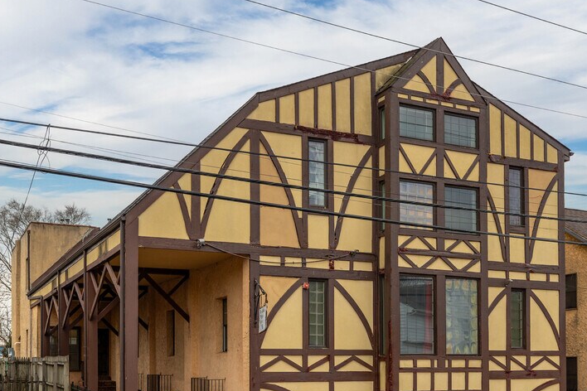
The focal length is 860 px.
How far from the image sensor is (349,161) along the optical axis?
852 inches

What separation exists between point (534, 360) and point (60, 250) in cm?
2669

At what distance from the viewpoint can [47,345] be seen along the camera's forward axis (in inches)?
1276

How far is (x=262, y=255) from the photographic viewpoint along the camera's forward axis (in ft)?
66.9

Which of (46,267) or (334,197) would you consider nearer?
(334,197)

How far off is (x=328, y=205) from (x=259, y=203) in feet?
21.5

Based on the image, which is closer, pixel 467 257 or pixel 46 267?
pixel 467 257

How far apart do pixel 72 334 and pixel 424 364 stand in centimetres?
1635

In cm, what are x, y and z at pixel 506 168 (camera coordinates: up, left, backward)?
(75, -590, -2363)

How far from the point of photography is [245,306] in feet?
66.7

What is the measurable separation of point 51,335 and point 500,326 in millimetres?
18101

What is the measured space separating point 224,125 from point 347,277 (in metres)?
4.85

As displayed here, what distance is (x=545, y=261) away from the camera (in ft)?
78.7

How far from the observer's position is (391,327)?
2075 cm

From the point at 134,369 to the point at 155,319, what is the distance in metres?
9.87

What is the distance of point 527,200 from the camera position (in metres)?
24.0

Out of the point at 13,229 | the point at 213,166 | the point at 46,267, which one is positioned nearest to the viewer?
the point at 213,166

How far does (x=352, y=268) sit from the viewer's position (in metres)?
21.4

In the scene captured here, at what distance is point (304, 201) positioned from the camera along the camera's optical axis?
2106cm

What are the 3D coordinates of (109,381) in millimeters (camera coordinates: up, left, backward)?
(-6146, 6062, -28333)

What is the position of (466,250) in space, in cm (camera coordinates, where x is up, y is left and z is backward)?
(-144, -453, -2234)

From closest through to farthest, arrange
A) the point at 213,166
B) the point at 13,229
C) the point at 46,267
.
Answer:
the point at 213,166 < the point at 46,267 < the point at 13,229
